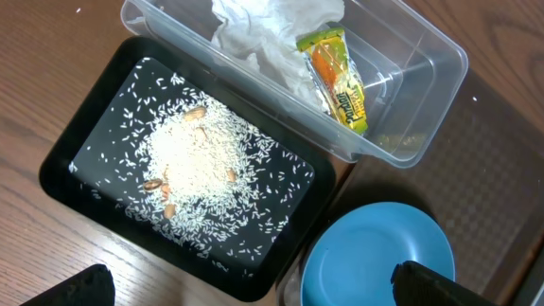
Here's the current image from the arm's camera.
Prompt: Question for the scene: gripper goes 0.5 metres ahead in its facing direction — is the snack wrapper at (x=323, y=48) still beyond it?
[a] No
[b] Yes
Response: a

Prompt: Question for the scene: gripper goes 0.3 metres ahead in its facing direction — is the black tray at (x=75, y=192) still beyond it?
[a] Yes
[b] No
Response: b

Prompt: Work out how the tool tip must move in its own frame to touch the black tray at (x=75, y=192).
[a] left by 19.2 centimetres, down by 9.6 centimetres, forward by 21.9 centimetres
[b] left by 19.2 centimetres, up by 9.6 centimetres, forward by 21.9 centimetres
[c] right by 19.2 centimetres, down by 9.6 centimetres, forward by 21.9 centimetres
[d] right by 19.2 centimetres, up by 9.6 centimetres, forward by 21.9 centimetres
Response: a

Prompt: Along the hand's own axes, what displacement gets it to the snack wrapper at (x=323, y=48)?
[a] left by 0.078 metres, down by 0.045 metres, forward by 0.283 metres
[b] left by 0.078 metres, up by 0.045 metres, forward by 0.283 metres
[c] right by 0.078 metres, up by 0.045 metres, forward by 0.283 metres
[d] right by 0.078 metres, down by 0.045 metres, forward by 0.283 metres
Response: c

